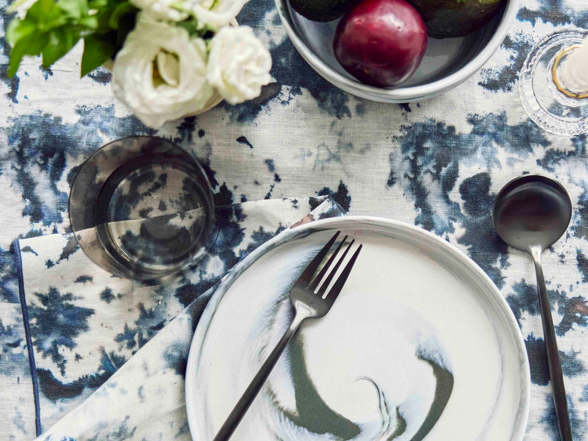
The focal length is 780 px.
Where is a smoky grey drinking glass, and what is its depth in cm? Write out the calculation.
Pixel: (142, 208)
Edge pixels: (78, 171), (206, 244)
Size in the image = sqrt((206 - 78)^2 + (244 - 171)^2) = 147 px
True size ≈ 9.1 cm
Distance from the camera = focal length * true size / size in the image = 780 * 9.1 / 147 = 48.3 cm
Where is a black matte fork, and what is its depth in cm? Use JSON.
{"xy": [302, 310], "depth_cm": 47.1}
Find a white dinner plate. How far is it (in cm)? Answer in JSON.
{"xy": [361, 393], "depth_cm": 48.2}
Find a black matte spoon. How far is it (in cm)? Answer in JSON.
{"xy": [535, 233], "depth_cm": 48.7}
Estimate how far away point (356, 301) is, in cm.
48.0
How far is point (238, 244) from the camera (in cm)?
48.8
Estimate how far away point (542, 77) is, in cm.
49.3
